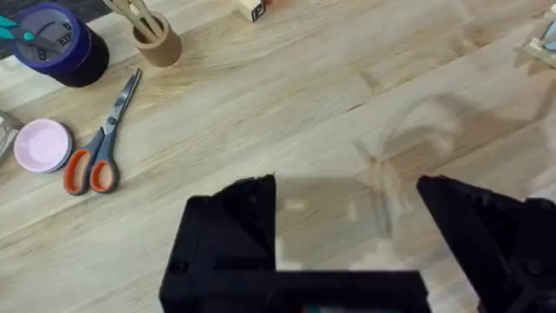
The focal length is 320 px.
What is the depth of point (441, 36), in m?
0.497
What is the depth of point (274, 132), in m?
0.478
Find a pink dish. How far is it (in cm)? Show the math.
Pixel: (42, 143)
Edge pixels: (44, 118), (44, 172)
Size in pixels = 172 - 118 = 54 px
Actual size ≈ 8.1 cm
Distance from the camera = focal length * actual size / size in pixels = 320 * 8.1 / 54 = 48.0 cm
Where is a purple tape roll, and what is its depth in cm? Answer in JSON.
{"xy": [56, 39], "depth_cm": 43.6}
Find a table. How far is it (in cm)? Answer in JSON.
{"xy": [304, 104], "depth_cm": 48.4}
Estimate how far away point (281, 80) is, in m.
0.492
